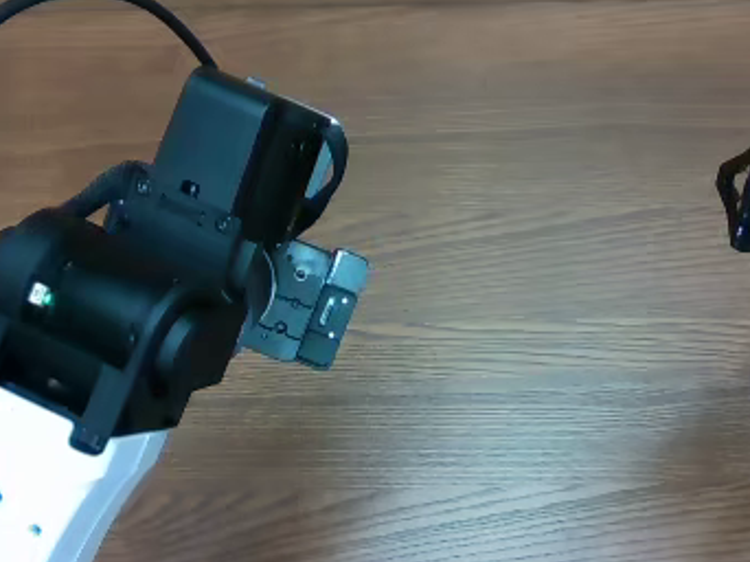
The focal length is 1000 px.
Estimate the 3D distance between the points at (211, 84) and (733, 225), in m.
0.344
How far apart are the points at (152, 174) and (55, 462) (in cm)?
12.3
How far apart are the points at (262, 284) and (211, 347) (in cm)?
8.9
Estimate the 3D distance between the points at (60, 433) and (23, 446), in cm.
1.5
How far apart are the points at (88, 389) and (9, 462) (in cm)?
4.0
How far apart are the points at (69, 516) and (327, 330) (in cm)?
22.5
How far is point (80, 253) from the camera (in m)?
0.354
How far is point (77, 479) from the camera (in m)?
0.350
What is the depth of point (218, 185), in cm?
39.7
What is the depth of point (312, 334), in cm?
55.8
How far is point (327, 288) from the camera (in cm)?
55.3
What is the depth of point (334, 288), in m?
0.554
